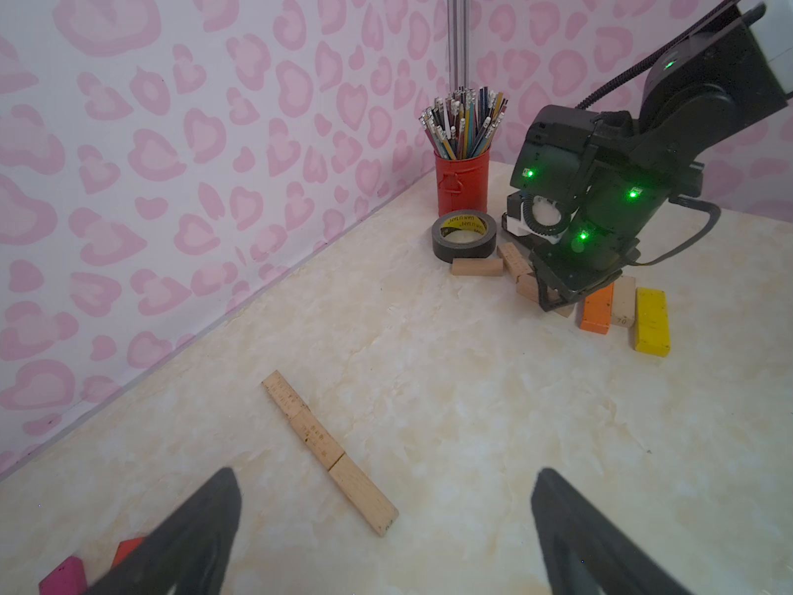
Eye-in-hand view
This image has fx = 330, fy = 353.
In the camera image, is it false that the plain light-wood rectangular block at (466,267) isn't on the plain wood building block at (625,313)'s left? yes
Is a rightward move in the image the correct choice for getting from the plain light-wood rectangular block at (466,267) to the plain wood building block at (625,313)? yes
